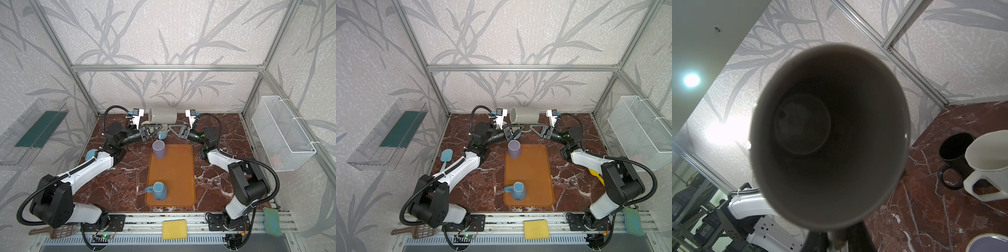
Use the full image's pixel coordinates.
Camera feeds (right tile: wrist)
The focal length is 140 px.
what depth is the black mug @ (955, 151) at around 39 cm
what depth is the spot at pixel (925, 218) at around 40 cm
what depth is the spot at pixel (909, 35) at around 56 cm
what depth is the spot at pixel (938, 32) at around 47 cm
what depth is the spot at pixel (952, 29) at around 43 cm
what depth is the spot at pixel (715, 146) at around 72 cm
